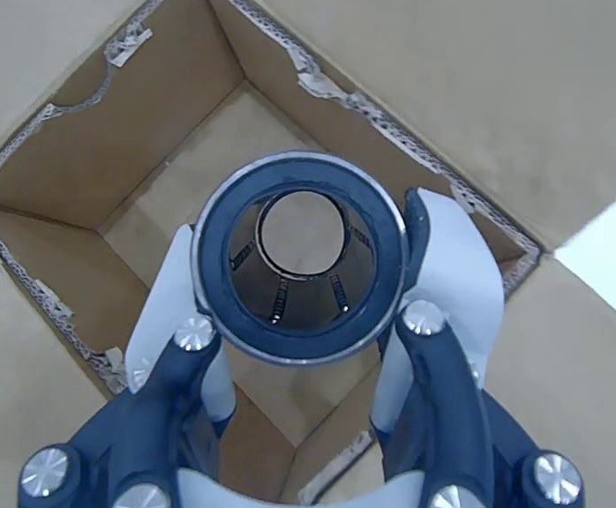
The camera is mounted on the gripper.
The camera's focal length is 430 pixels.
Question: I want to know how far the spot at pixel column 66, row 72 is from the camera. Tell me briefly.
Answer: The distance between the lens and the spot at pixel column 66, row 72 is 27.1 cm.

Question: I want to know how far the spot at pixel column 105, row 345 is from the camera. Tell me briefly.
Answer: The distance between the lens and the spot at pixel column 105, row 345 is 27.2 cm.

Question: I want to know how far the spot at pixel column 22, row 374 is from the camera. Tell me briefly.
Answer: The distance between the lens and the spot at pixel column 22, row 374 is 24.8 cm.

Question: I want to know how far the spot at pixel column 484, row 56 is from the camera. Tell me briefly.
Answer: The distance between the lens and the spot at pixel column 484, row 56 is 20.6 cm.

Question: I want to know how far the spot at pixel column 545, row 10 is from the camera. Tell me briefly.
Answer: The distance between the lens and the spot at pixel column 545, row 10 is 18.5 cm.

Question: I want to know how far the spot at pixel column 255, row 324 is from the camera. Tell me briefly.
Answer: The distance between the lens and the spot at pixel column 255, row 324 is 9.7 cm.

